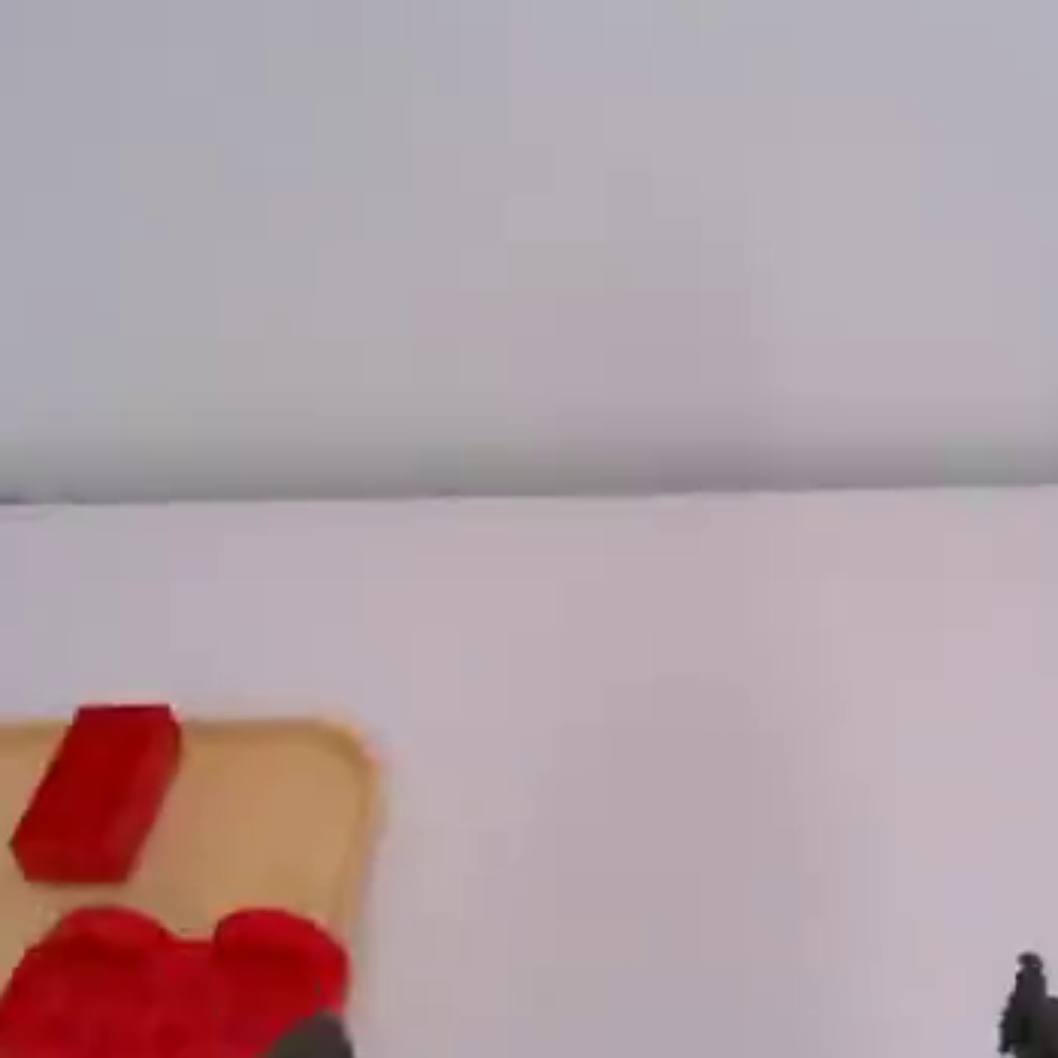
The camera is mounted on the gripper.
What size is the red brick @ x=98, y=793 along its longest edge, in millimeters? 66
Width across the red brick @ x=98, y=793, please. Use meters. 0.038
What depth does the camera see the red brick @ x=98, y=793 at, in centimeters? 38.2
